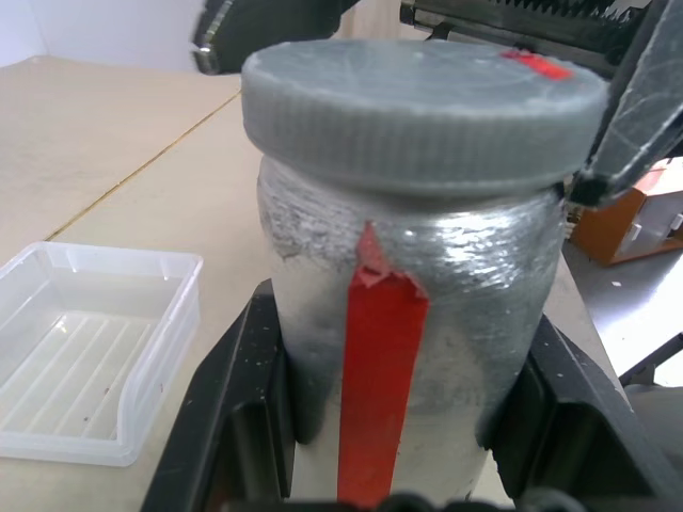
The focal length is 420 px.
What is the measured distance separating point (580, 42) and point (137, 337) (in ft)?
0.786

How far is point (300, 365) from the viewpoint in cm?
6.6

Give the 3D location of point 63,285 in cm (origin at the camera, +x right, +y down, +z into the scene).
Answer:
(-16.5, 1.7, 24.4)

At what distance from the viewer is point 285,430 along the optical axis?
0.221ft

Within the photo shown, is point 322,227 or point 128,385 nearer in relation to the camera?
point 322,227

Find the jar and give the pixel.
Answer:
(406, 353)

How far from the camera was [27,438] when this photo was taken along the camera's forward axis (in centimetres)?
17.7

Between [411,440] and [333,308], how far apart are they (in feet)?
0.085

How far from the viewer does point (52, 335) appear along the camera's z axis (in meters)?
0.233

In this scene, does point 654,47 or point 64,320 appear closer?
point 654,47

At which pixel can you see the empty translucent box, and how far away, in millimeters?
(97,353), 226 millimeters

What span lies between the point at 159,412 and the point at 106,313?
0.260ft

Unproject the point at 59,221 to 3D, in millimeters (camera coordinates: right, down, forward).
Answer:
(-229, -29, 332)

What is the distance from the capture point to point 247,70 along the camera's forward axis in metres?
0.057

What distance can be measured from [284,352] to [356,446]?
0.019m

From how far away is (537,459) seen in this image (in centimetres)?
6.5

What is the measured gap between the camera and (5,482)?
173mm

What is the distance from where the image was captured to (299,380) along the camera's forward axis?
68 mm

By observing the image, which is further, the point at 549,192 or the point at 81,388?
the point at 81,388
